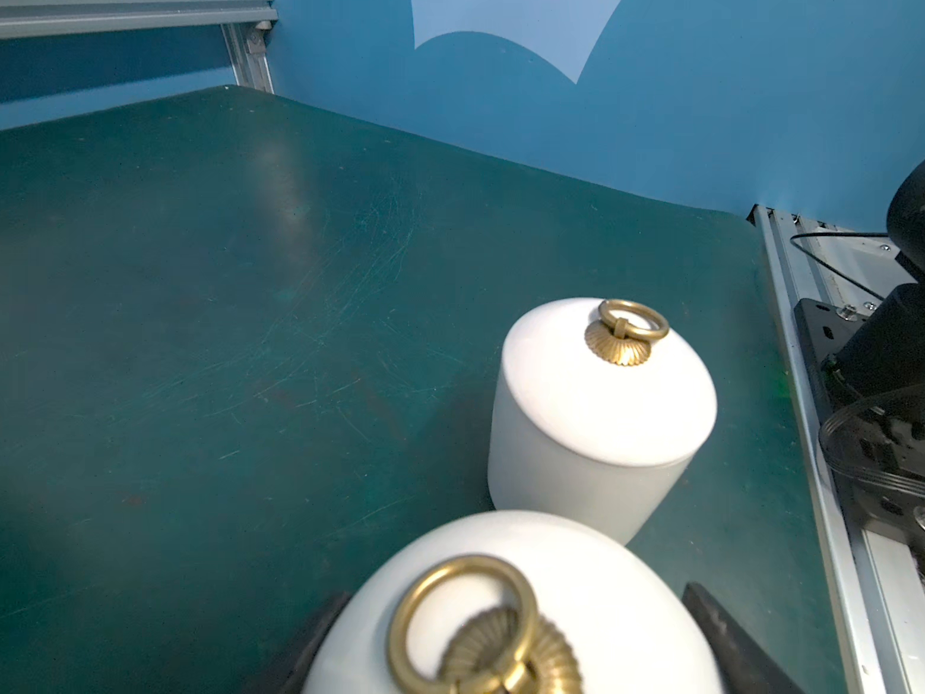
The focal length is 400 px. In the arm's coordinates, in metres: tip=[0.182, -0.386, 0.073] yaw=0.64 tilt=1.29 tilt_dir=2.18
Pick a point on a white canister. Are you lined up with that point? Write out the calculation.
White canister: pixel (507, 598)
Going straight down, the gripper lands at: (491, 668)
Gap right in the image ≈ -0.005 m (measured parallel to the ground, though from here the point appears right of the landing spot)
Gap up in the image ≈ -0.010 m (measured parallel to the ground, though from here the point appears above the landing spot)
Image right, in the arm's axes = (cos(yaw), sin(yaw)) = (cos(0.64), sin(0.64)) = (0.802, 0.597)
Image up, in the arm's axes = (-sin(yaw), cos(yaw)) = (-0.597, 0.802)
Move = gap right × image right + gap up × image up = -0.005 × (0.802, 0.597) + (-0.010) × (-0.597, 0.802) = (0.002, -0.011) m
Target = tip + move = (0.182, -0.386) + (0.002, -0.011) = (0.184, -0.397) m
Distance to move = √(0.002² + (-0.011)²) = 0.011 m
Lined up (within 0.02 m)? 0.011 < 0.02, so yes
